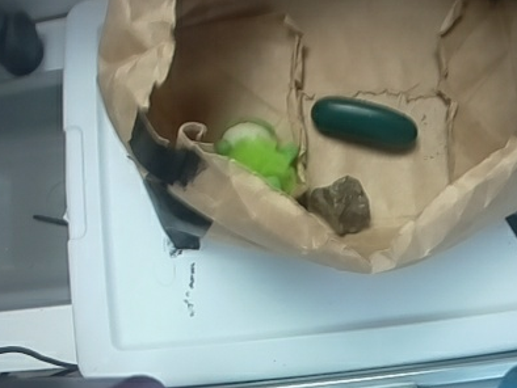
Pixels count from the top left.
If this photo were cropped to just its right half, would most of the dark green capsule @ x=364, y=122 survive the crop?
=> Yes
From the viewpoint of someone looking back toward the camera, is the lime-green plush toy left of the dark green capsule @ x=364, y=122?
=> No
